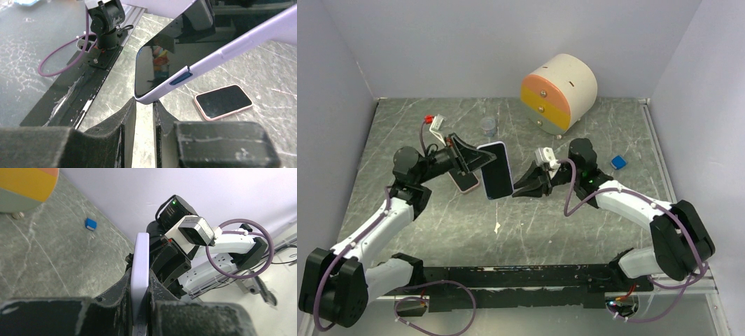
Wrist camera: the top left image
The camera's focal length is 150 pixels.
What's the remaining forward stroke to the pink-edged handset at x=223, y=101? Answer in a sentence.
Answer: The remaining forward travel before the fingers are even with the pink-edged handset at x=223, y=101 is 13.8 cm.
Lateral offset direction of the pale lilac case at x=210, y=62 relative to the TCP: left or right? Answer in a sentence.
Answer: To bring the tool in line with the pale lilac case at x=210, y=62, nudge it right.
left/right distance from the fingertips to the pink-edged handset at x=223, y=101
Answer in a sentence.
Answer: The sideways correction needed to align the end effector with the pink-edged handset at x=223, y=101 is 19.5 cm to the right.
